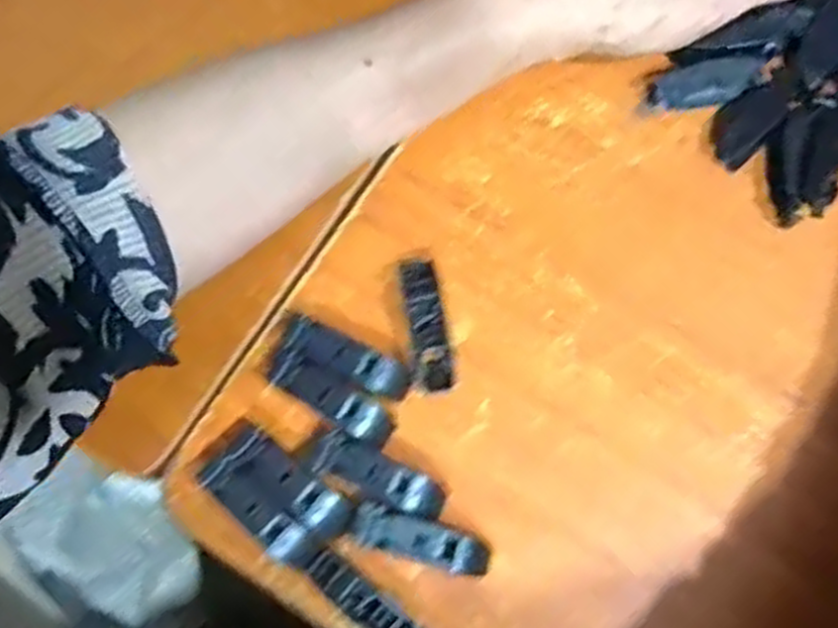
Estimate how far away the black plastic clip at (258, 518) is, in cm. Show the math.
Endpoints: (208, 463), (306, 561)
Real size ≈ 5.5 cm
Size in the image = sqrt((306 - 208)^2 + (561 - 463)^2) = 139 px
Focal length ≈ 790 px
Depth = focal length * real size / size in the image = 790 * 5.5 / 139 = 31.3 cm
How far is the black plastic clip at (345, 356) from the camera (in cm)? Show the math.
Endpoints: (285, 328), (408, 389)
Real size ≈ 5.7 cm
Size in the image = sqrt((408 - 285)^2 + (389 - 328)^2) = 137 px
Depth = focal length * real size / size in the image = 790 * 5.7 / 137 = 32.9 cm
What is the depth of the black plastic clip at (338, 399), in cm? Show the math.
Endpoints: (270, 364), (392, 433)
Real size ≈ 5.7 cm
Size in the image = sqrt((392 - 270)^2 + (433 - 364)^2) = 140 px
Depth = focal length * real size / size in the image = 790 * 5.7 / 140 = 32.2 cm
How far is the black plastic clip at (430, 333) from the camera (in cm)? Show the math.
Endpoints: (417, 257), (436, 392)
Real size ≈ 5.7 cm
Size in the image = sqrt((436 - 417)^2 + (392 - 257)^2) = 136 px
Depth = focal length * real size / size in the image = 790 * 5.7 / 136 = 33.1 cm
